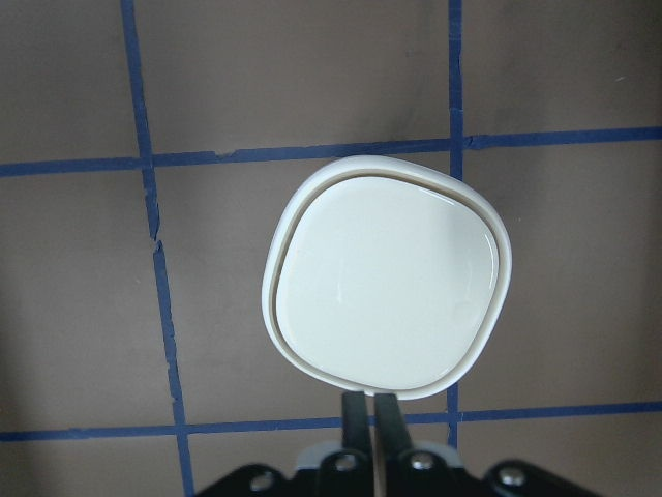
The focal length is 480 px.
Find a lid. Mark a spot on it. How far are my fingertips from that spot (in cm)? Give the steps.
Where the fingertips would meet: at (369, 425), depth ≈ 16.0 cm
Lid: at (387, 273), depth ≈ 25.5 cm
Forward = object depth - fingertip depth = 25.5 - 16.0 = 9.5 cm
Right of the fingertips ≈ 1.6 cm
Down from the fingertips ≈ -4.5 cm
Distance = √(forward² + right² + down²) = √(9.5² + 1.6² + (-4.5)²) = 10.6 cm
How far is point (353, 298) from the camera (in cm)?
25.9
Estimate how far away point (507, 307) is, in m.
0.406
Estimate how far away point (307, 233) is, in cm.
24.8
